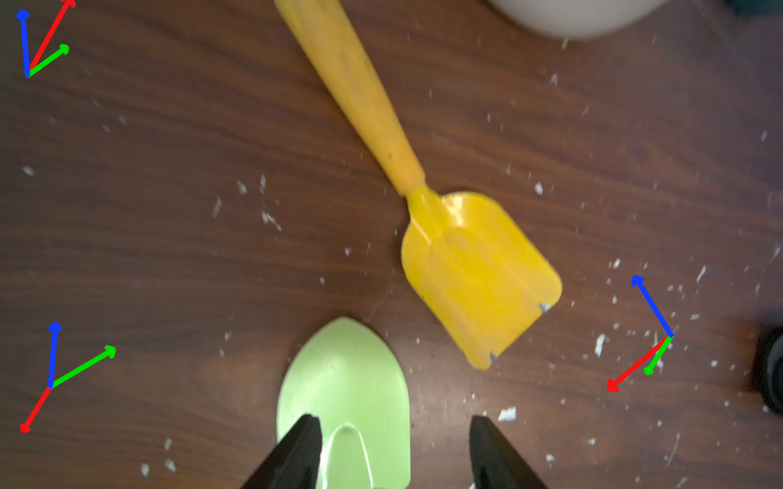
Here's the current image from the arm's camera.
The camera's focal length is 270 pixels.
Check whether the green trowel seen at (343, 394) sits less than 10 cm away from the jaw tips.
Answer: Yep
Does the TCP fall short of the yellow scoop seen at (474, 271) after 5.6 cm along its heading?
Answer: Yep
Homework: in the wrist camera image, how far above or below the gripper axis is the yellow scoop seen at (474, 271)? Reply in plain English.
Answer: The yellow scoop seen at (474, 271) is 0.8 cm up.
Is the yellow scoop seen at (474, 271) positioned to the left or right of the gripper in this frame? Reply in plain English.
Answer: It's right for the yellow scoop seen at (474, 271).
